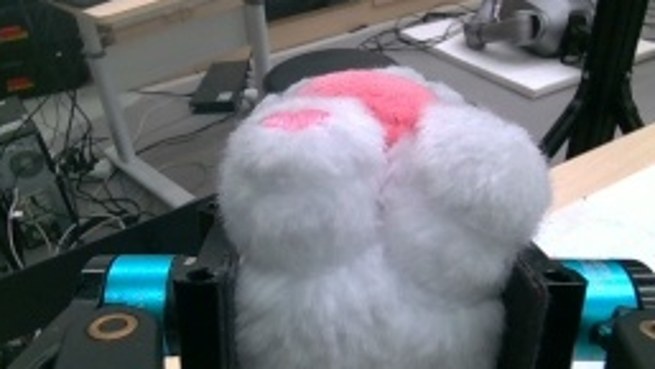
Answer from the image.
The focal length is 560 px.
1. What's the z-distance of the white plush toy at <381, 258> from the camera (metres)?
0.07m
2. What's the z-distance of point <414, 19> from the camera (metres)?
2.88m
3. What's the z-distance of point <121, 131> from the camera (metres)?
1.72m
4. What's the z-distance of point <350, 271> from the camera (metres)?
0.07m
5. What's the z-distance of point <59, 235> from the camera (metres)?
1.55m
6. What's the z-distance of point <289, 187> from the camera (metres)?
0.07m
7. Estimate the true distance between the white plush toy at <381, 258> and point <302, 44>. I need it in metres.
2.75m
